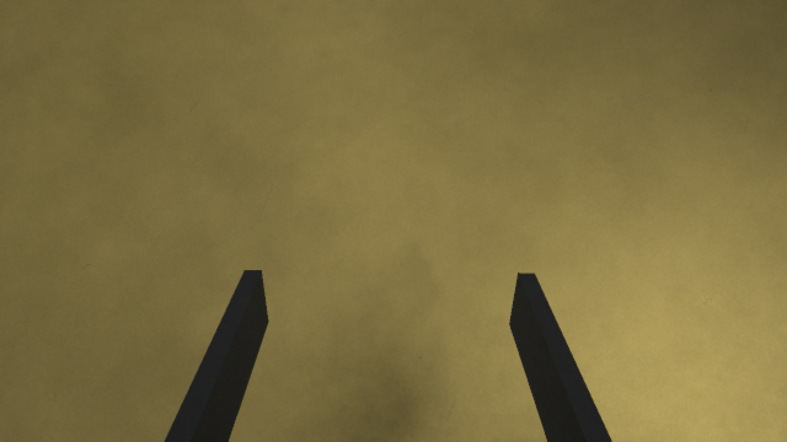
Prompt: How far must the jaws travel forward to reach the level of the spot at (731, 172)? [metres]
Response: 0.068 m more.

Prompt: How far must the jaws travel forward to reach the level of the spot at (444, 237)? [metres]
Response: 0.054 m more.

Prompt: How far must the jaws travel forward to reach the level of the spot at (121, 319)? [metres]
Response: 0.035 m more.

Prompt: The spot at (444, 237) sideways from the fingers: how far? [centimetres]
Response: Should be 2.1 cm to the right.

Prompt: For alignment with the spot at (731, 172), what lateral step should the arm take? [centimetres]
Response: 13.3 cm to the right.

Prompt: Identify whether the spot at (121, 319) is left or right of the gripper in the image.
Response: Left, I think.

